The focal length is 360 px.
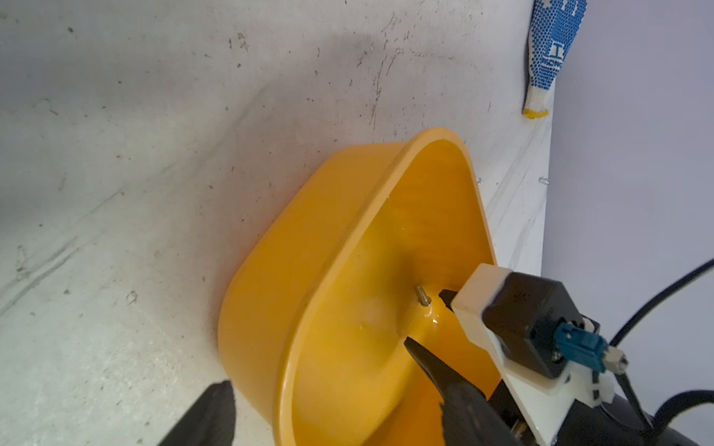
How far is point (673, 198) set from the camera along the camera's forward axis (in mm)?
553

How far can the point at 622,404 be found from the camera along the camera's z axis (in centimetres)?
21.6

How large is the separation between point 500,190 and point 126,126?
0.403 metres

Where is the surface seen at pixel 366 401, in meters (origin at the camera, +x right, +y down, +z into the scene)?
(0.006, 0.121, 0.276)

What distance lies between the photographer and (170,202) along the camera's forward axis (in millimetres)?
144

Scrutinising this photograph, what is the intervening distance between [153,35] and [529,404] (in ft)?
0.768

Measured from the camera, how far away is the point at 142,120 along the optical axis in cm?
13.1

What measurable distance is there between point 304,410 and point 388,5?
0.243 metres

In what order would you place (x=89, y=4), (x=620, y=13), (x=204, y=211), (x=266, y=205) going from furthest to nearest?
(x=620, y=13) → (x=266, y=205) → (x=204, y=211) → (x=89, y=4)

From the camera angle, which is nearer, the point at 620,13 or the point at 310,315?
the point at 310,315

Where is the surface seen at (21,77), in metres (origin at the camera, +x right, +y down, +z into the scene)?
(-0.101, -0.041, 0.104)

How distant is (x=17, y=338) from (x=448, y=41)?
31.1cm

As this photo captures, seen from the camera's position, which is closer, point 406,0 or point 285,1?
point 285,1

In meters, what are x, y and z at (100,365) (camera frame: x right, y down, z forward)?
(-0.095, 0.049, 0.135)

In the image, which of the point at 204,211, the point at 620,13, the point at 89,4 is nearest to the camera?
the point at 89,4

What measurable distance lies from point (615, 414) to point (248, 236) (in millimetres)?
220

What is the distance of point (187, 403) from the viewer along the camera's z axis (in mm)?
166

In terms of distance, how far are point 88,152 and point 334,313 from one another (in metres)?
0.156

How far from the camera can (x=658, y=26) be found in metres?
0.522

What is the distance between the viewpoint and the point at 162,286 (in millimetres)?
148

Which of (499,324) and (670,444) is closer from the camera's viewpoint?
(499,324)

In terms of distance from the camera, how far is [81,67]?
0.114m

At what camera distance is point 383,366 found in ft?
0.941
